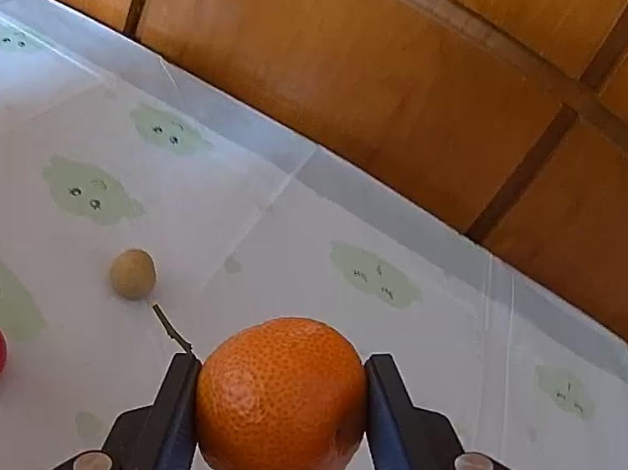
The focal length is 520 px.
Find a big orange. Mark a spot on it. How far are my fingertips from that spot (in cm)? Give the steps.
Where the fingertips would meet: at (286, 371), depth ≈ 12.9 cm
Big orange: at (280, 399), depth ≈ 9.6 cm
Forward = object depth − fingertip depth = 9.6 − 12.9 = -3.3 cm
Right of the fingertips ≈ -0.1 cm
Down from the fingertips ≈ -0.4 cm
Distance = √(forward² + right² + down²) = √((-3.3)² + (-0.1)² + (-0.4)²) = 3.3 cm
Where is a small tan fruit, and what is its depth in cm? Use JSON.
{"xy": [131, 271], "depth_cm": 24.9}
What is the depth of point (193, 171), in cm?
35.1
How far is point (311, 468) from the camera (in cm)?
9.5
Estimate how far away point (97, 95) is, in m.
0.368
